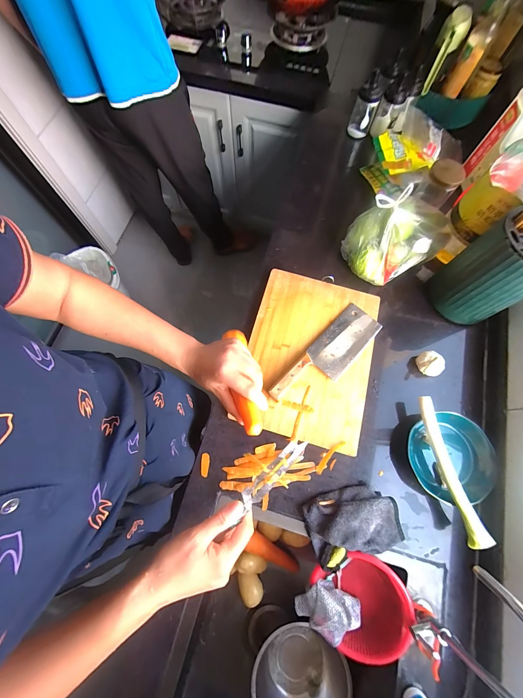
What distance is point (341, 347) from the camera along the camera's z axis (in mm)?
577

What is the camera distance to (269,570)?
0.641 meters

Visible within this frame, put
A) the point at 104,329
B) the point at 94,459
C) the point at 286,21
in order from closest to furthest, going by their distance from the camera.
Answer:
the point at 94,459, the point at 104,329, the point at 286,21

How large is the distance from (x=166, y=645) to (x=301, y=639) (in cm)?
36.1

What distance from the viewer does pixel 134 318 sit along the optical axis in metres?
0.358

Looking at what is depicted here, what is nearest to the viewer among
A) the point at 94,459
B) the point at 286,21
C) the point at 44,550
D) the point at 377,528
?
the point at 44,550

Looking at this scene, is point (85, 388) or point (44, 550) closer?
point (44, 550)

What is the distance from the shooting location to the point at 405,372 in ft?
2.072

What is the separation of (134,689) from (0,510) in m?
0.511

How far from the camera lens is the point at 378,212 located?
61.3 centimetres

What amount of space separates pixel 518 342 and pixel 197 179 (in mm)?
1105

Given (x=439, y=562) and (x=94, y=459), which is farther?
(x=439, y=562)

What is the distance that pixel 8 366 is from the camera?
0.187 metres

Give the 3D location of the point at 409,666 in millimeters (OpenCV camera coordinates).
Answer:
(258, 557, 439)

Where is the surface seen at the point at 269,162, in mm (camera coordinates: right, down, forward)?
(29, -784, 1130)

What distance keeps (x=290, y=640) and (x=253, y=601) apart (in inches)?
5.63

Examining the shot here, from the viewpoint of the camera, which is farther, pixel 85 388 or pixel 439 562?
pixel 439 562

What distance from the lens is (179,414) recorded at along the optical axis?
18.86 inches

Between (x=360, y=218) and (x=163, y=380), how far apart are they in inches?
23.88

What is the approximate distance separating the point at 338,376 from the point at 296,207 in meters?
1.169

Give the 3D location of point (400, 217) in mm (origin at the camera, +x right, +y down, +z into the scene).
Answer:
(300, -283, 580)

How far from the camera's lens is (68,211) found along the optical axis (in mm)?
1035

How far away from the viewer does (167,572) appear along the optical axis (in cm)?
26.0
